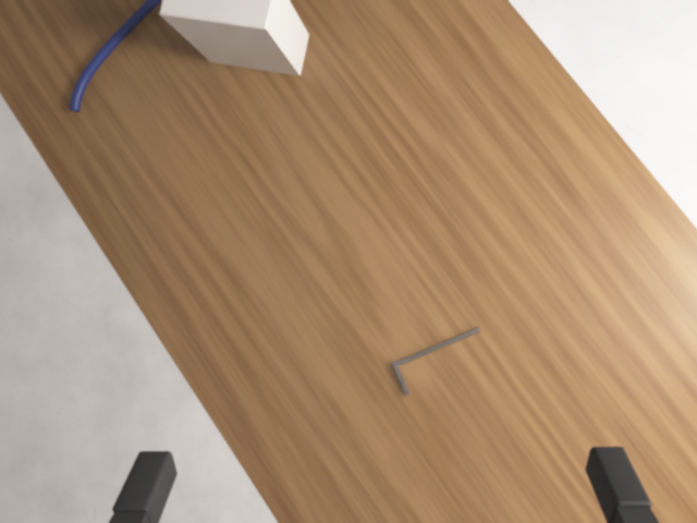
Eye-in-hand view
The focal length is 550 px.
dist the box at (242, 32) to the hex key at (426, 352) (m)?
About 0.21 m.
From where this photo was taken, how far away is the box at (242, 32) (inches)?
About 12 in.
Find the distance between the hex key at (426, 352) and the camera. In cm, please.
About 33 cm.
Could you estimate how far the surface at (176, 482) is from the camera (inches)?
About 14 in.
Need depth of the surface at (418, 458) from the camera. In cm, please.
About 33 cm.
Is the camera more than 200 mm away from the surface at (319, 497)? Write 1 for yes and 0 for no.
1
